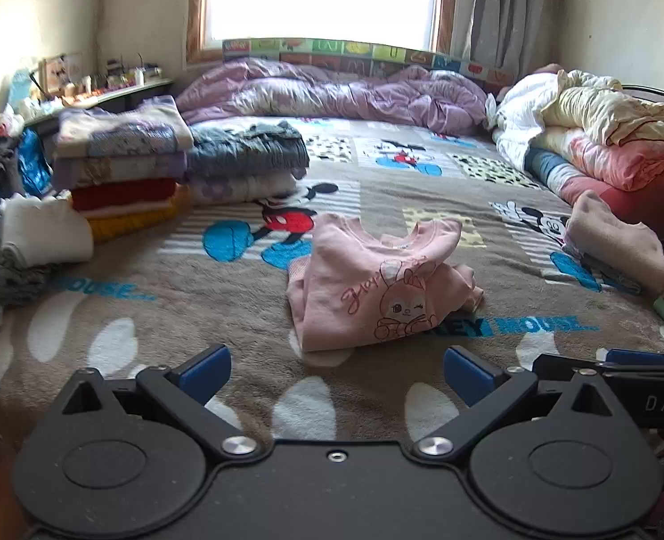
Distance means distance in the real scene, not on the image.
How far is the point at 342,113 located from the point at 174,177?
1.132 meters

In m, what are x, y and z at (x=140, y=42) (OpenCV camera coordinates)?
(-1.214, -1.433, 1.448)

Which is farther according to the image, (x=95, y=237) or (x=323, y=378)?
(x=95, y=237)

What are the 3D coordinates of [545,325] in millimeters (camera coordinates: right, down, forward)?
(280, 72, 366)

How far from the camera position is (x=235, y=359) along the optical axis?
0.304m

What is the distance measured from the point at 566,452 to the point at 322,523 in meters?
0.051

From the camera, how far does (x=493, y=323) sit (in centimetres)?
36.9

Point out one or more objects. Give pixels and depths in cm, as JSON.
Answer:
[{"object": "blanket", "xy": [180, 305], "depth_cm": 35.3}]

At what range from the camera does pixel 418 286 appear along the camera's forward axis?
0.322 metres

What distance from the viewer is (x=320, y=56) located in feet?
5.146

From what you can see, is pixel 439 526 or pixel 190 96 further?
pixel 190 96

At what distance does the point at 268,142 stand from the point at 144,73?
156.0 centimetres

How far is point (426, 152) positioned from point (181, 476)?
3.618ft

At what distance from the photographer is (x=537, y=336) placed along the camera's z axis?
35.0 cm

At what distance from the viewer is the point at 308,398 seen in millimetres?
278

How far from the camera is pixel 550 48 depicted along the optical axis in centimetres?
136.2

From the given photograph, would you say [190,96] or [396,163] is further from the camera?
[190,96]

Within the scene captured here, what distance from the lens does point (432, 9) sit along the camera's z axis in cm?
144.1
